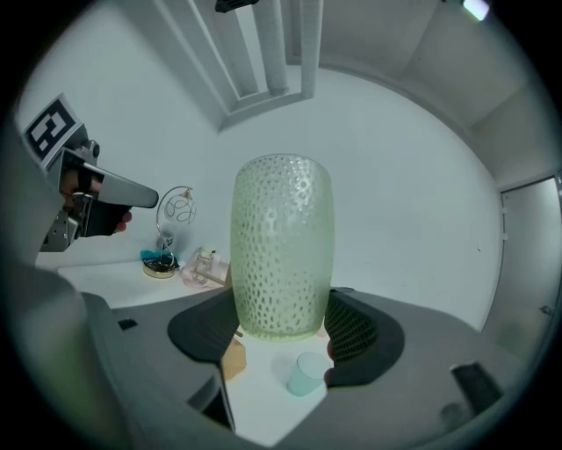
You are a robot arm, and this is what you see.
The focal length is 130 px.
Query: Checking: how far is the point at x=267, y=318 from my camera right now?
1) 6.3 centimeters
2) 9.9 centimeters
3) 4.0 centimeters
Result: 1
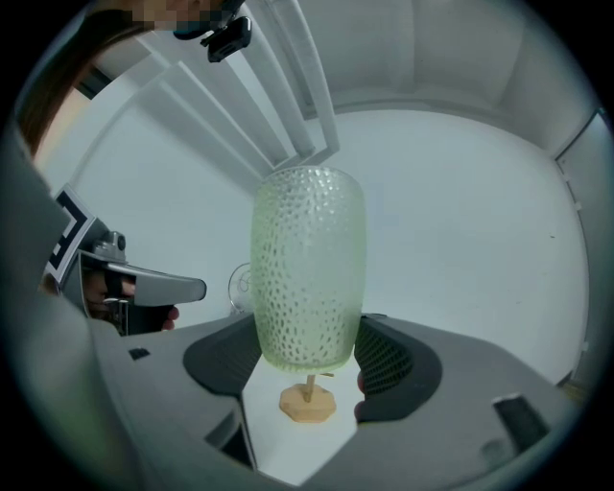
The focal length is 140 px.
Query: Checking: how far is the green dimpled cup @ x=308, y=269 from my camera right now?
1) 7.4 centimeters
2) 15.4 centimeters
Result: 1
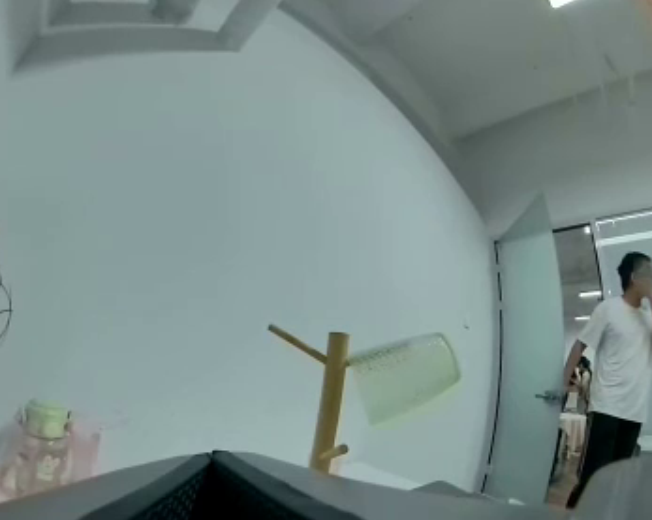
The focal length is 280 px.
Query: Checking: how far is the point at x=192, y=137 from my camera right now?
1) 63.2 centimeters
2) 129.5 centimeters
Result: 1
